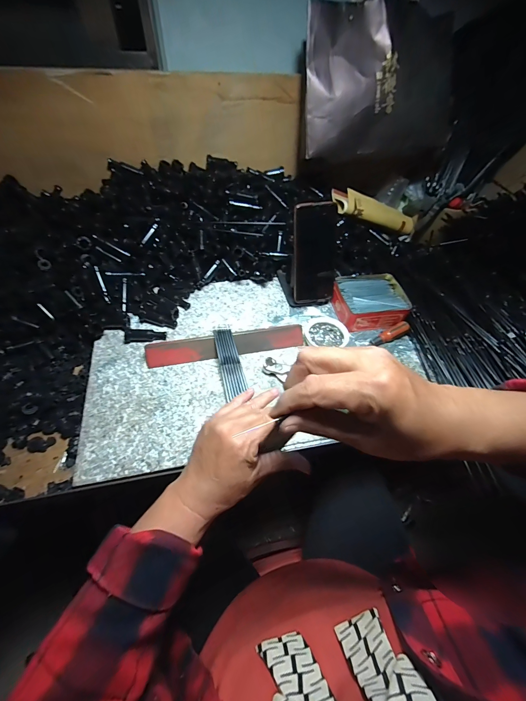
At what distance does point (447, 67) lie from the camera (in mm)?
569

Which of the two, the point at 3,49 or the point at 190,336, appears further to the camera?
the point at 3,49

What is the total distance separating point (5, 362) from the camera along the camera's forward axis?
17.59 inches

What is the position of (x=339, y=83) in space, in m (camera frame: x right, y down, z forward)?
(0.136, -0.476, 0.524)

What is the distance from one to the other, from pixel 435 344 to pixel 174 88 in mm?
673

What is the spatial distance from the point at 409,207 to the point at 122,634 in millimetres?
860

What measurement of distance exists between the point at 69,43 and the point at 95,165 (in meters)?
0.249

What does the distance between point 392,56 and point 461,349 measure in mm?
521

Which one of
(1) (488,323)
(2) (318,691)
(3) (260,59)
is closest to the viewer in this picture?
(2) (318,691)

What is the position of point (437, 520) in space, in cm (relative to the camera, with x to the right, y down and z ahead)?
(49.9, 48.6, 84.0)

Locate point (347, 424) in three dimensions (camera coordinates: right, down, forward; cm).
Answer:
(5.4, 4.8, 18.9)

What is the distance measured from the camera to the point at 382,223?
66.9 centimetres

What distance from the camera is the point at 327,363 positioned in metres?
0.192

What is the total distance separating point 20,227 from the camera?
1.770 ft

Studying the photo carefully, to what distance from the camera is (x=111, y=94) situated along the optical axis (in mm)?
540

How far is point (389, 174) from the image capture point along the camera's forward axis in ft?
2.325

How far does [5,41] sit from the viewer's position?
2.061 ft

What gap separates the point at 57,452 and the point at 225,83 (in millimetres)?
700

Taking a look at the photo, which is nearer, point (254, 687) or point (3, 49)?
point (254, 687)

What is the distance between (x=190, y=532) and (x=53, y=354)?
1.260 feet

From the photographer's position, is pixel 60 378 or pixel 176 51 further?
pixel 176 51

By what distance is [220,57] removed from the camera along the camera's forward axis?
598 millimetres

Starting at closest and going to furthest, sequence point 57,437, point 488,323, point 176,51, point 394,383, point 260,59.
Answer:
1. point 394,383
2. point 57,437
3. point 488,323
4. point 176,51
5. point 260,59
